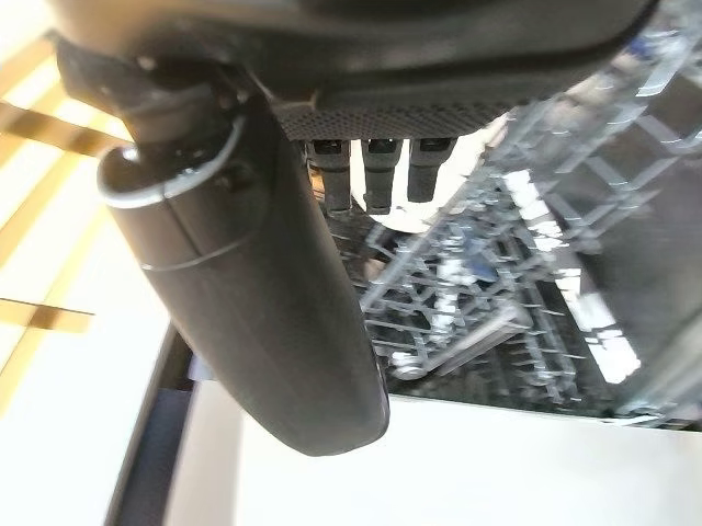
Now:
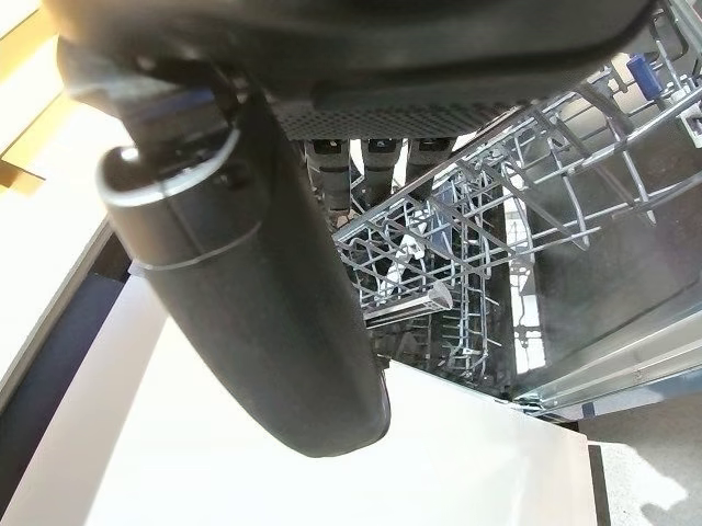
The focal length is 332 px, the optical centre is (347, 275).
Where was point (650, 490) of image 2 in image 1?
out of view
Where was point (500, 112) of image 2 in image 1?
on the gripper
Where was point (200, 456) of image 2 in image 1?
out of view
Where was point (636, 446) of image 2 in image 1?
out of view
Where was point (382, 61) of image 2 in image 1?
on the gripper
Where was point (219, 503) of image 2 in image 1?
out of view
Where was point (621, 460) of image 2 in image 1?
out of view
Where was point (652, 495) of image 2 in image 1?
out of view
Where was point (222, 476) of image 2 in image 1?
out of view
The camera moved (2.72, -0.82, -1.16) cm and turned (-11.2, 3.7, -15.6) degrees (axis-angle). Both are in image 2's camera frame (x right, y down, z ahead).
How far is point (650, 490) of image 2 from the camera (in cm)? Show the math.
In image 1: out of view, so can't triangulate
Depth by eye ≈ 63.6 cm
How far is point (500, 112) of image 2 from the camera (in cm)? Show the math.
In image 1: it moves with the camera, so can't triangulate
Depth by eye ≈ 6.1 cm
